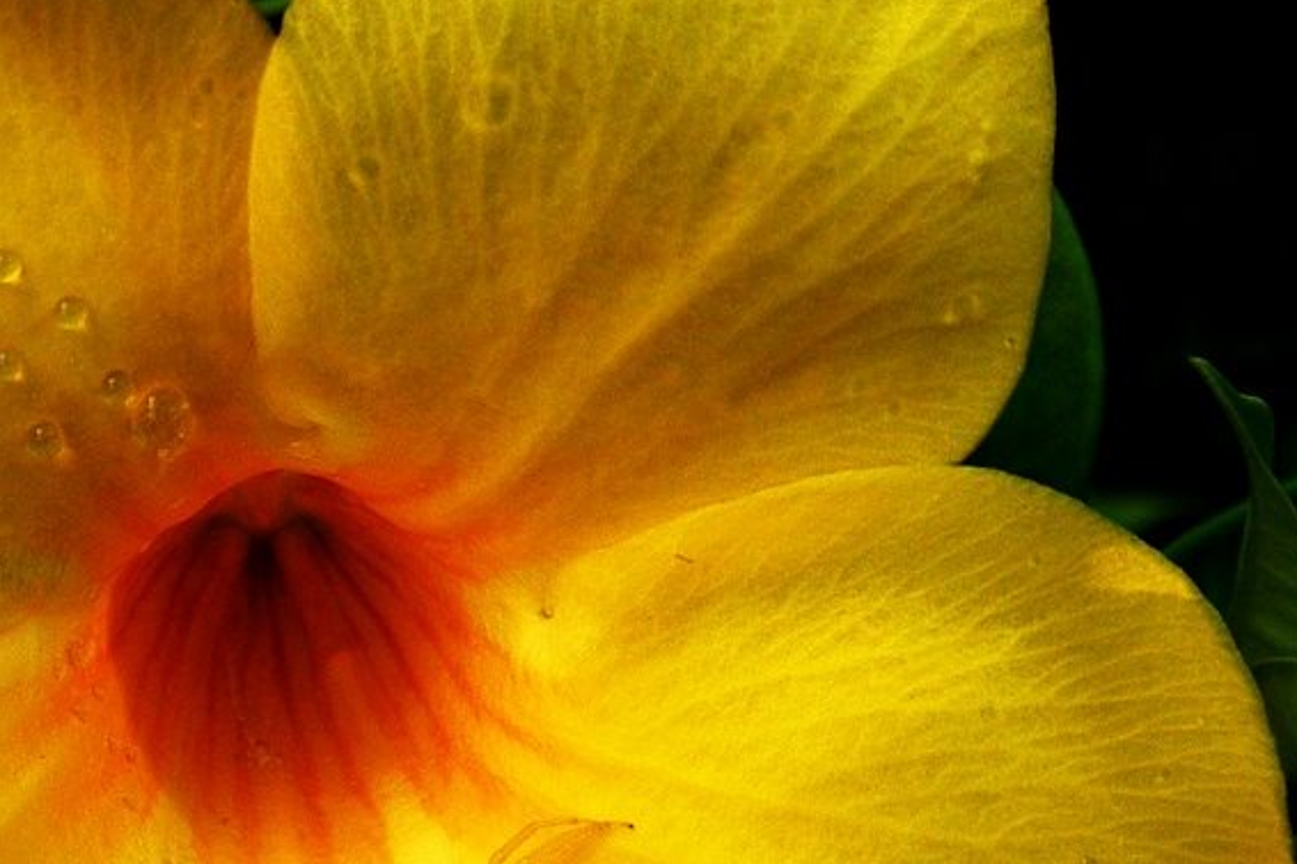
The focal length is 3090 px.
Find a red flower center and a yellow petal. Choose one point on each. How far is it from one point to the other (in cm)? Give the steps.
Red flower center: pixel (294, 661), depth ≈ 17.0 cm
Yellow petal: pixel (908, 842), depth ≈ 13.7 cm
Gap across the image ≈ 3.3 cm
Depth gap = 17.0 − 13.7 = 3.3 cm
Straight-line distance = √(gap across the image² + depth gap²) = √(3.3² + 3.3²) = 4.7 cm
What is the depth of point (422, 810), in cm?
16.0
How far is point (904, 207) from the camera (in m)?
0.134
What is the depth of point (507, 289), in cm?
13.6
